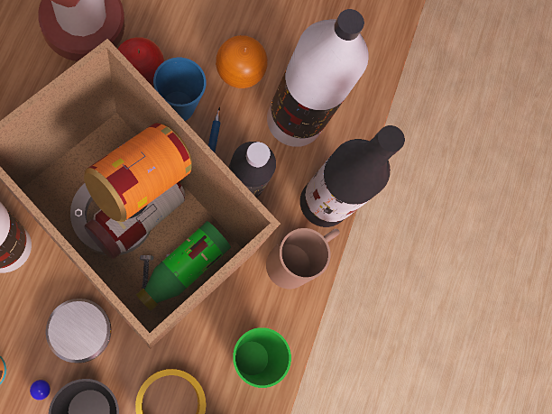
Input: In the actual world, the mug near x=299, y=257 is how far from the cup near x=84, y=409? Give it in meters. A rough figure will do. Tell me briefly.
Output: I'd say 0.37 m.
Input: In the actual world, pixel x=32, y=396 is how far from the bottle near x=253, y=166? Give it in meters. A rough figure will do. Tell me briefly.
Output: I'd say 0.42 m.
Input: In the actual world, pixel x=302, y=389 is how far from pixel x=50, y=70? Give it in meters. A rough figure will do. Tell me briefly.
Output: I'd say 0.95 m.
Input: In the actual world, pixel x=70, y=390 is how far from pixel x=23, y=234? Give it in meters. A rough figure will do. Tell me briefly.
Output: I'd say 0.21 m.
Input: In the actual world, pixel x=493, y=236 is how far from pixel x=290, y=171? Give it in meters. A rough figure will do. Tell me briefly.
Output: I'd say 0.91 m.
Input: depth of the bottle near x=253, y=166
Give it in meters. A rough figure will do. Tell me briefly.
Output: Estimated at 0.90 m.
